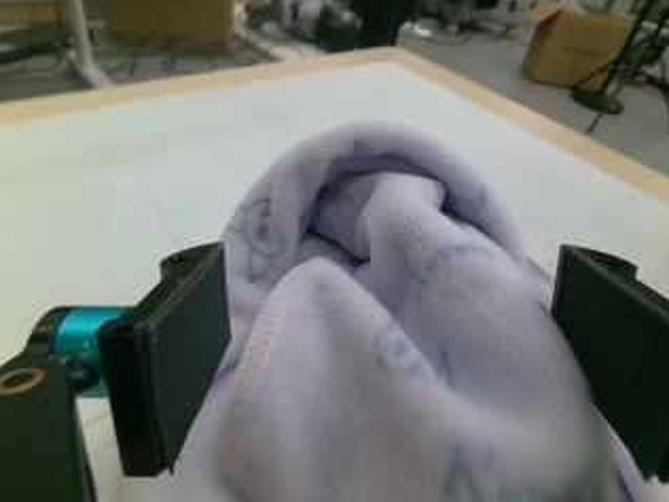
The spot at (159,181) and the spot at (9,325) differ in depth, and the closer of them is the spot at (9,325).
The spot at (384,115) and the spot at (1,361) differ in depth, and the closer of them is the spot at (1,361).
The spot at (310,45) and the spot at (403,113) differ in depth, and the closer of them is the spot at (403,113).
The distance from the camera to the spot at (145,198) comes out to 0.263 metres.
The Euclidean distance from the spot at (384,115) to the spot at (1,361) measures 0.317 metres.
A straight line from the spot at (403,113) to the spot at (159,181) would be 0.221 metres long.
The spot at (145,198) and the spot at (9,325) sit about 0.099 metres from each other.
